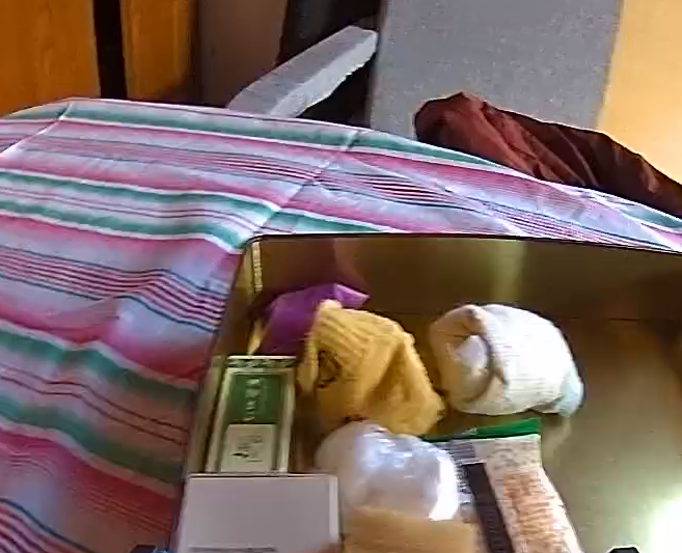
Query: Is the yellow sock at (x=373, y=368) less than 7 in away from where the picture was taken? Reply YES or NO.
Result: NO
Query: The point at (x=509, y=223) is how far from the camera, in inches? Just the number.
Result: 17.7
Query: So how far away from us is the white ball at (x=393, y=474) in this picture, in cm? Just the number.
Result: 22.1
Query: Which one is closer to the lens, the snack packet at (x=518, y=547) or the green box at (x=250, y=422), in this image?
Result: snack packet
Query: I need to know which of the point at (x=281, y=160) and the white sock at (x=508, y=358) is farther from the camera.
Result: point at (x=281, y=160)
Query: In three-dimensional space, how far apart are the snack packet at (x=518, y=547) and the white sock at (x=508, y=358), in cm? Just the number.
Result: 8.4
